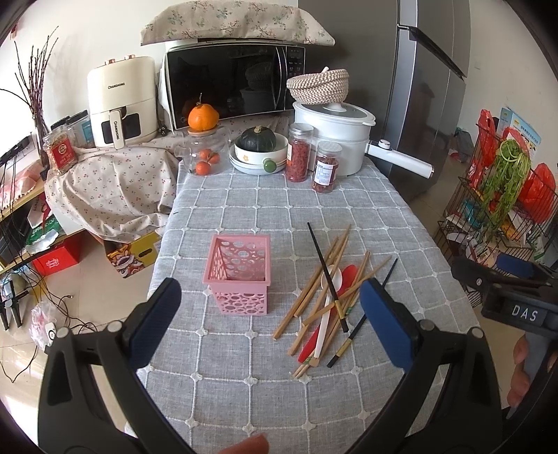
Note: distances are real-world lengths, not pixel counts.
<question>What's the straight distance from pixel column 421, row 128 over to pixel column 264, row 78? Answer in a sentence.</question>
<answer>The distance of pixel column 421, row 128 from pixel column 264, row 78 is about 23.7in.</answer>
<question>If you stretched a string from pixel column 236, row 90 straight to pixel column 357, row 122, how long would it be? Answer in a sentence.</question>
<answer>As the crow flies, pixel column 236, row 90 to pixel column 357, row 122 is 14.3in.</answer>
<question>Determine whether pixel column 264, row 78 is positioned at a distance of less than 35in from the camera. Yes or no?</question>
<answer>yes</answer>
<question>Pixel column 232, row 240 closer than 6.5in to the lens? Yes or no?</question>
<answer>no</answer>
<question>Tell me which of pixel column 357, row 122 and pixel column 421, row 128 sits nearer to the lens. Answer in a sentence.</question>
<answer>Comparing pixel column 357, row 122 and pixel column 421, row 128, the smaller distance from the camera belongs to pixel column 357, row 122.</answer>
<question>Range to pixel column 201, row 182? Answer in a sentence.</question>
<answer>In this image, the depth of pixel column 201, row 182 is roughly 21.2in.</answer>
<question>If I'm looking through this camera, how far away is pixel column 236, row 90? Answer in a sentence.</question>
<answer>Pixel column 236, row 90 has a depth from the camera of 21.9in.</answer>
<question>Depth estimate for pixel column 256, row 100, please. Answer in a sentence.</question>
<answer>As far as I can tell, pixel column 256, row 100 is 24.0in from the camera.</answer>
